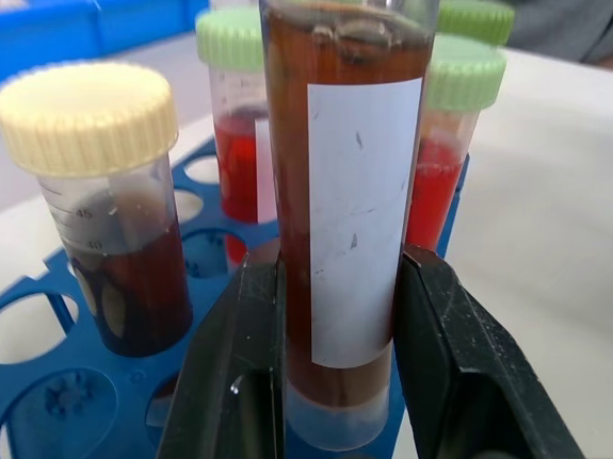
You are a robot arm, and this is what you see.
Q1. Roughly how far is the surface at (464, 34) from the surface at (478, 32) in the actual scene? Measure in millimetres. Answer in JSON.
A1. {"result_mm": 5}

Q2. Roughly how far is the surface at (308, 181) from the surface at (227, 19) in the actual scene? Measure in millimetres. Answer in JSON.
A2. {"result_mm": 96}

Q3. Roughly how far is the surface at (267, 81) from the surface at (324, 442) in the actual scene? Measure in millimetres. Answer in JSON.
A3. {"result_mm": 84}

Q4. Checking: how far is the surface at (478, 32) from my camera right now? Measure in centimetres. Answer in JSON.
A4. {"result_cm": 16.8}

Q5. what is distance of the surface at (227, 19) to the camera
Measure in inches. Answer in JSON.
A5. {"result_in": 5.4}

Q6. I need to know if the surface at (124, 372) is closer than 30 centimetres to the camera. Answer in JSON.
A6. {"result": true}

